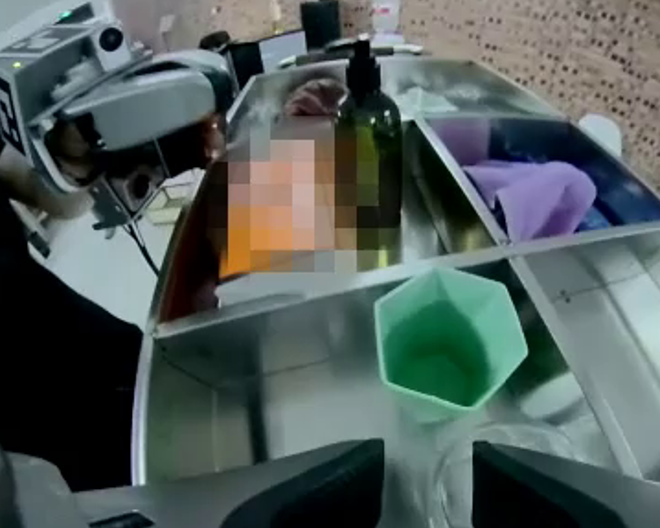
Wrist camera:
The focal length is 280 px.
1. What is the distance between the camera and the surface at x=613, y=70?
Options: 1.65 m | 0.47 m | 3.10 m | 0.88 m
1.65 m
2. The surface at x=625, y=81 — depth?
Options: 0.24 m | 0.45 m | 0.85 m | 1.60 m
1.60 m
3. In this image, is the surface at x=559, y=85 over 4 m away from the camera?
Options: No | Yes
No
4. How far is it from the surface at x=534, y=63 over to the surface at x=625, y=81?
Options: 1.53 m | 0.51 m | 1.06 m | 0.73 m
1.06 m
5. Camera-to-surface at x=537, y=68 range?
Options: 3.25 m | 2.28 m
2.28 m
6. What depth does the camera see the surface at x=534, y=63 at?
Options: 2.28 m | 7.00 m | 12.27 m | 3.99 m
2.28 m
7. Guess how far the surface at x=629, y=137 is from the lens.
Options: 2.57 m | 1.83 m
1.83 m
